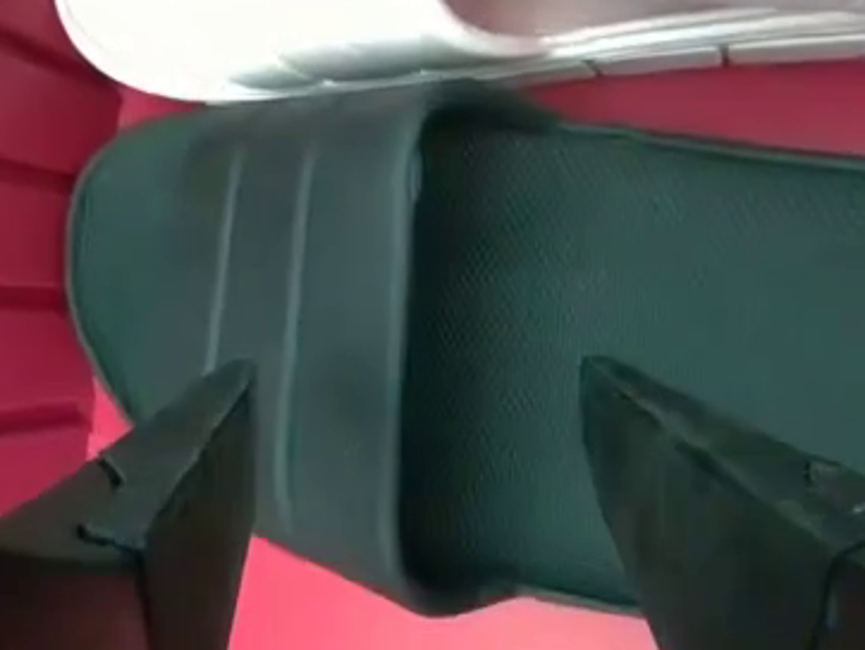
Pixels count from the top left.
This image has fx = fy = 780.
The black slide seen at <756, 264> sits 2.6 in from the gripper's fingertips.
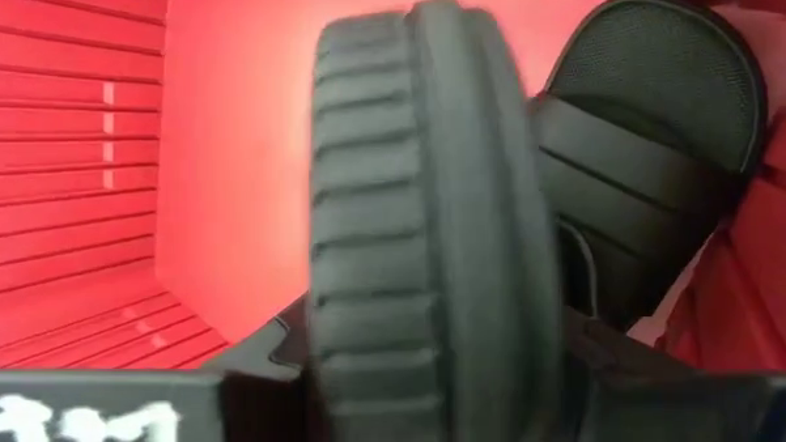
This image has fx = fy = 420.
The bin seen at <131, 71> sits 17.4 in from the gripper's fingertips.
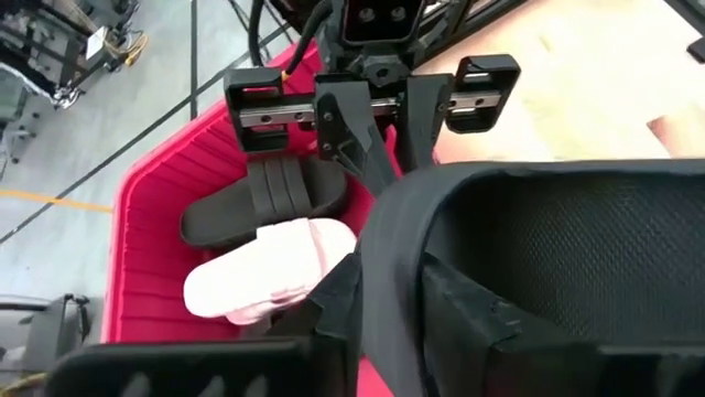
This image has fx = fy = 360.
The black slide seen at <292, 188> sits 15.6 in from the gripper's fingertips.
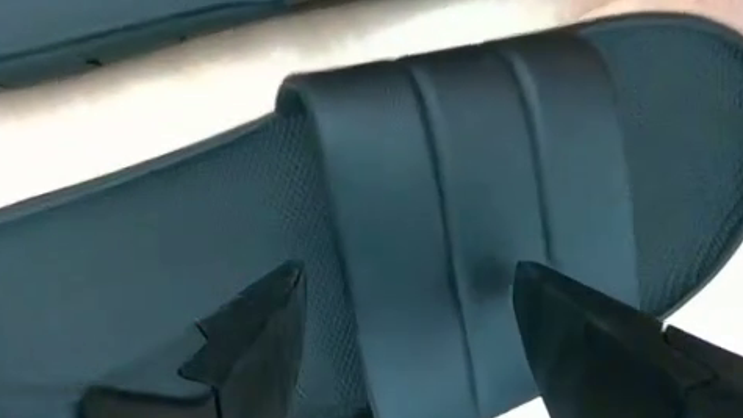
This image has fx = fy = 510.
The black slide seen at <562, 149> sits 1.9 in from the gripper's fingertips.
